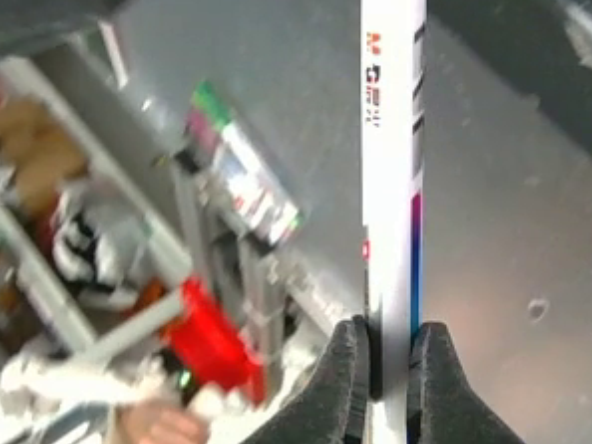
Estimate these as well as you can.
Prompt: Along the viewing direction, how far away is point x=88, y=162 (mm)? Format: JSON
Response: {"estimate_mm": 2413}

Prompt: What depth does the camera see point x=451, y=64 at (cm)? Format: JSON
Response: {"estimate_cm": 38.3}

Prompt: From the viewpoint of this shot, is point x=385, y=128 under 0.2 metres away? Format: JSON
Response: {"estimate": true}

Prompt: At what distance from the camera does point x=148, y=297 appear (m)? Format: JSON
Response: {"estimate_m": 2.288}

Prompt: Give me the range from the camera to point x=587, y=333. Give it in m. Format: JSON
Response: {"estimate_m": 0.410}

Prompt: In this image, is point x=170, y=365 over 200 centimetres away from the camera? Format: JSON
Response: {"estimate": false}

